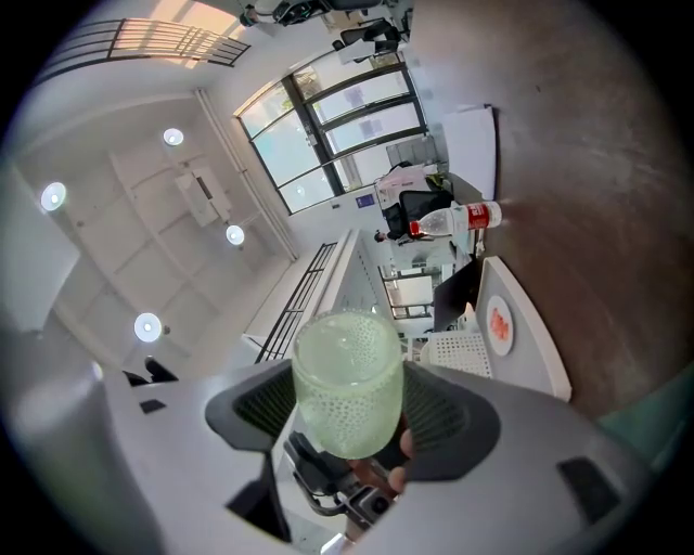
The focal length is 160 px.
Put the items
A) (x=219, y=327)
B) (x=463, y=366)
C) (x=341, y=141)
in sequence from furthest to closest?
(x=219, y=327) → (x=341, y=141) → (x=463, y=366)

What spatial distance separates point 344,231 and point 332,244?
57.7cm

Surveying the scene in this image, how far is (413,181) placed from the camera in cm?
268.6

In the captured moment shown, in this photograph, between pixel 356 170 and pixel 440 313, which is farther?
pixel 356 170

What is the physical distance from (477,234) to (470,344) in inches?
13.99

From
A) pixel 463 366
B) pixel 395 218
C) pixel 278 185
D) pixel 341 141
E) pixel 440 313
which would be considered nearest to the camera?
pixel 463 366

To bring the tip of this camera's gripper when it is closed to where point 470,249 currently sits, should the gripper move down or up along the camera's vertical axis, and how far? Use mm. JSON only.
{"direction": "up", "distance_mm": 165}

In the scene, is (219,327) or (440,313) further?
(219,327)

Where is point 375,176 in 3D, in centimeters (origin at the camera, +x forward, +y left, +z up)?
(349.5, -64.9, 250.9)

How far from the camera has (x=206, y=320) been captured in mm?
3326

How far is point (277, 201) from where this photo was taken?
4.350m

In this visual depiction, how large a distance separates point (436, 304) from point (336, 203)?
13.410ft

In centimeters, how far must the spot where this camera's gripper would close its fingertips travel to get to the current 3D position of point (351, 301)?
379.2

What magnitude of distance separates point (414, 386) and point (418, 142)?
163.03 inches

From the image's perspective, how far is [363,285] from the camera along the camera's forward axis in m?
4.789

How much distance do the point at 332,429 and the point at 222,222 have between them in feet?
17.010

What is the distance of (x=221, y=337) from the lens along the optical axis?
3.389 metres

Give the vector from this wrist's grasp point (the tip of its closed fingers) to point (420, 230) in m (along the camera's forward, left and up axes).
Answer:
(0.270, -0.184, 0.178)

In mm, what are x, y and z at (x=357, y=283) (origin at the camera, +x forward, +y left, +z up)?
(4315, -232, -68)

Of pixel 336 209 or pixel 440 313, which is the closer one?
pixel 440 313

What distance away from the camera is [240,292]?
4.250 m

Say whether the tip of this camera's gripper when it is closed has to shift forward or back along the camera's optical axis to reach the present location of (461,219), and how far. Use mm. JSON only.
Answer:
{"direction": "forward", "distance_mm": 211}

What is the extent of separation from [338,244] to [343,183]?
5.186 ft

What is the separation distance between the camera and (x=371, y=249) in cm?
468.6

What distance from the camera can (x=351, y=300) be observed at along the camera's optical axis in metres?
3.878

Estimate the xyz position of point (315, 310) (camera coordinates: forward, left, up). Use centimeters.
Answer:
(265.2, 55.5, -49.1)

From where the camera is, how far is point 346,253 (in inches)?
145.59
